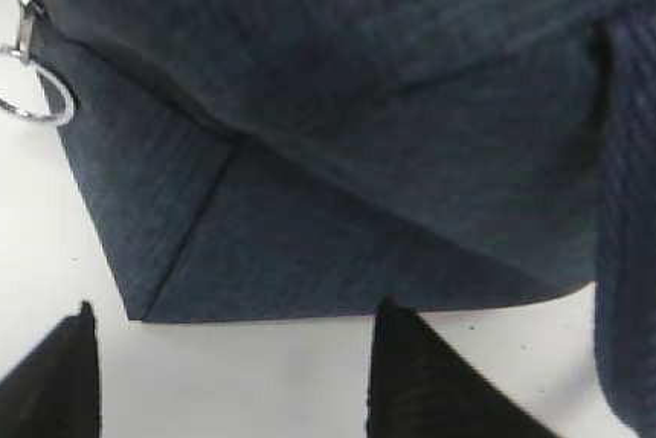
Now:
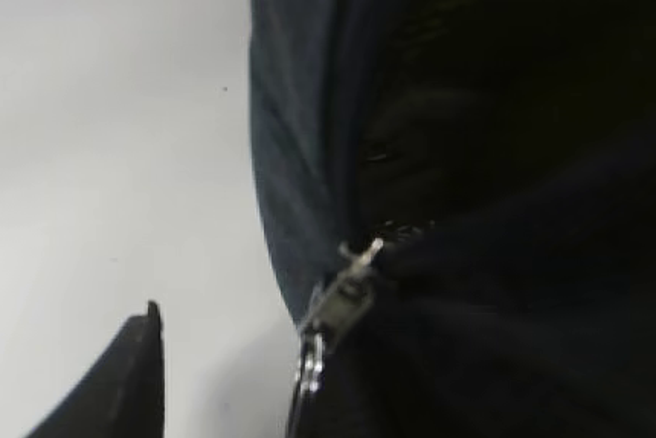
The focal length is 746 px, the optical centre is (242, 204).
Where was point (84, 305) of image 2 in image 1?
out of view
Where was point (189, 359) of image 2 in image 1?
out of view
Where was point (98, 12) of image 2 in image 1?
out of view
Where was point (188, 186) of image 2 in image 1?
out of view
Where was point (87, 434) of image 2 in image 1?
on the gripper
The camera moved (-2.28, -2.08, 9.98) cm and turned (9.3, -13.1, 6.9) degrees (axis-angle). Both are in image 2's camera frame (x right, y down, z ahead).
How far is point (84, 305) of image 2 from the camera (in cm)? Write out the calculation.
In image 1: out of view, so can't triangulate
Estimated depth: about 18.0 cm
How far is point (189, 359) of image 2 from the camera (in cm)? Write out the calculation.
In image 1: out of view, so can't triangulate
Estimated depth: about 17.2 cm
